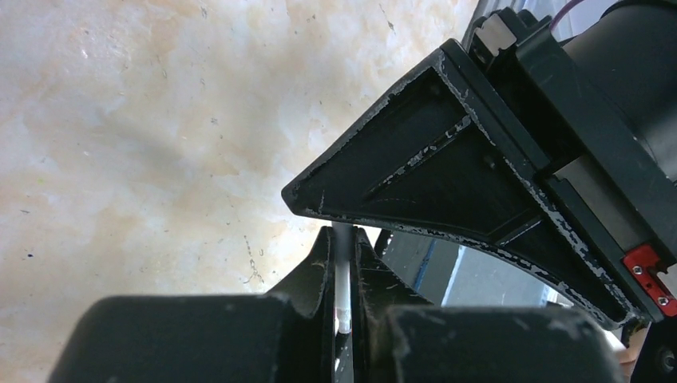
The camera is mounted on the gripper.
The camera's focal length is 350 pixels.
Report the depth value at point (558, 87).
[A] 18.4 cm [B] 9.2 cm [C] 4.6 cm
[B]

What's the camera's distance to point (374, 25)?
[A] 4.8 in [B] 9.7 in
[B]

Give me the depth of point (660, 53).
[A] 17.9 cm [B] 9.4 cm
[B]

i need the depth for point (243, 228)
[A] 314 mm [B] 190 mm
[B]

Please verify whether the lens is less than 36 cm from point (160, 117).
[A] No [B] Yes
[B]

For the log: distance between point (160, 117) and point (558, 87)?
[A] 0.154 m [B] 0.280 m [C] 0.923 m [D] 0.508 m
[A]

